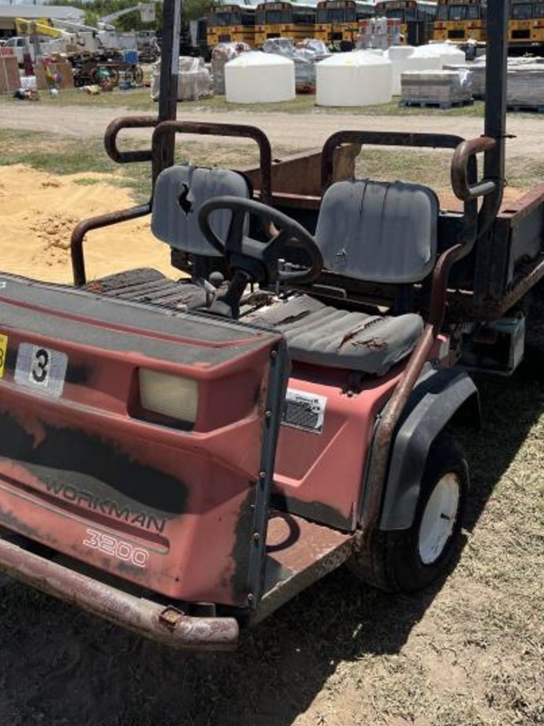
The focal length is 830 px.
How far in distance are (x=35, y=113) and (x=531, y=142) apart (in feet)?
43.4

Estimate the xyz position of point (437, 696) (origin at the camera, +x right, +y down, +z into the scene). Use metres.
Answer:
(0.48, 0.96, 2.46)

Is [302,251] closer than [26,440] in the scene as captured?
No

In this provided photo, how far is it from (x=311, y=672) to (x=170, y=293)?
161cm

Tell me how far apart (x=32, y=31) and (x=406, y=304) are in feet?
131

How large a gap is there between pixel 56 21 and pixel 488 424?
57.1 metres

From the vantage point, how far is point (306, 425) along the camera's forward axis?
266 cm

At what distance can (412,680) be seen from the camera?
2.52m

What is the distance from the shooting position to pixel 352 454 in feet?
8.45

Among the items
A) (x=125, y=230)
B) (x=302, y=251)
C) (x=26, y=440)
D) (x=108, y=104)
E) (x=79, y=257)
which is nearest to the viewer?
(x=26, y=440)

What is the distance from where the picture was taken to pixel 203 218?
9.14ft

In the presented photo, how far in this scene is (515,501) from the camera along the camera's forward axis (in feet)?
11.2

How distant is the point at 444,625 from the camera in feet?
8.98

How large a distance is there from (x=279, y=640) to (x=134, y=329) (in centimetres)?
119

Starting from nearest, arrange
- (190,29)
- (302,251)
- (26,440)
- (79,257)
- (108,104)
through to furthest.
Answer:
(26,440) < (302,251) < (79,257) < (108,104) < (190,29)

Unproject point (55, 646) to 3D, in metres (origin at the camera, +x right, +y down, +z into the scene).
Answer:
(-0.68, 0.89, 2.67)

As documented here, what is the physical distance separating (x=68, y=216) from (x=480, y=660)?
23.1ft

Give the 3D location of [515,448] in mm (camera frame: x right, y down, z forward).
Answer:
(1116, 389, 3824)

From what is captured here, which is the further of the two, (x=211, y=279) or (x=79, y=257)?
(x=79, y=257)

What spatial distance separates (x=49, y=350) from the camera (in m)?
2.18

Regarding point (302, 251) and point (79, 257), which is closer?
point (302, 251)

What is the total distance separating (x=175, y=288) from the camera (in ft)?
11.8

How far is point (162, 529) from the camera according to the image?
78.4 inches
